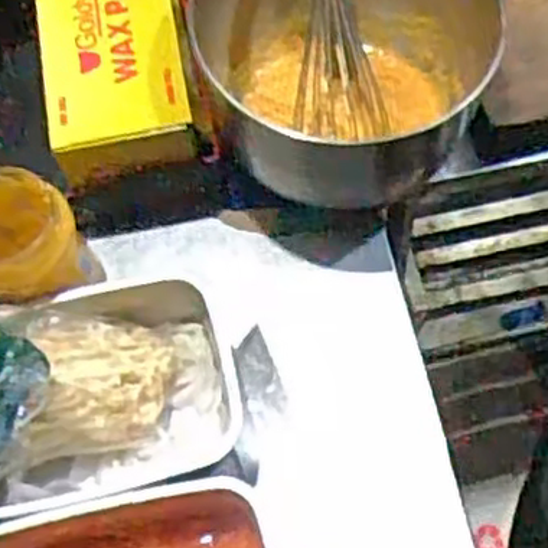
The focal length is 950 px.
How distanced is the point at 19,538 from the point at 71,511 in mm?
41

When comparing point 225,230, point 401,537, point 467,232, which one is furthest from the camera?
point 467,232

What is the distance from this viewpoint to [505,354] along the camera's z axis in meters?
1.369

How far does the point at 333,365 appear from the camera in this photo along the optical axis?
67.3 cm

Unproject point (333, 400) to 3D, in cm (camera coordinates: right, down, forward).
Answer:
(4.2, 8.7, 66.1)

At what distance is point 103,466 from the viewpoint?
2.115 ft

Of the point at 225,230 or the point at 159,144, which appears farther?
the point at 225,230

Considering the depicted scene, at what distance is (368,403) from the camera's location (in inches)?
26.12

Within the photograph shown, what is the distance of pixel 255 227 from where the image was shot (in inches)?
28.10

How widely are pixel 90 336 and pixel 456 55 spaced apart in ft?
1.127

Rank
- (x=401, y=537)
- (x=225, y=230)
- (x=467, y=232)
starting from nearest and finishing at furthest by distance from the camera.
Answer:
(x=401, y=537) → (x=225, y=230) → (x=467, y=232)

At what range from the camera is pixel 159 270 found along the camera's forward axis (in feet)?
2.317

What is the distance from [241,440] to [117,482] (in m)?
0.088

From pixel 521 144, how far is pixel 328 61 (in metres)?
0.158

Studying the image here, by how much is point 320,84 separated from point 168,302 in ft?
0.677

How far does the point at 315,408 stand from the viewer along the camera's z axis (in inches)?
25.86

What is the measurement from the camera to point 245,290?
69.4 centimetres

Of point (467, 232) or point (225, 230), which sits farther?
point (467, 232)

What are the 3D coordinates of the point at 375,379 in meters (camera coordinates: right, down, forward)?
(0.072, 0.074, 0.670)

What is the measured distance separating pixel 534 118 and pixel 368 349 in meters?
0.209

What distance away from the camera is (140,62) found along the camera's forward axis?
64.6 cm

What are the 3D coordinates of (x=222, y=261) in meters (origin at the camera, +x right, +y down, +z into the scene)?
(-0.038, -0.009, 0.700)

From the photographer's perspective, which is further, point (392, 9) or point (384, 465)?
point (392, 9)
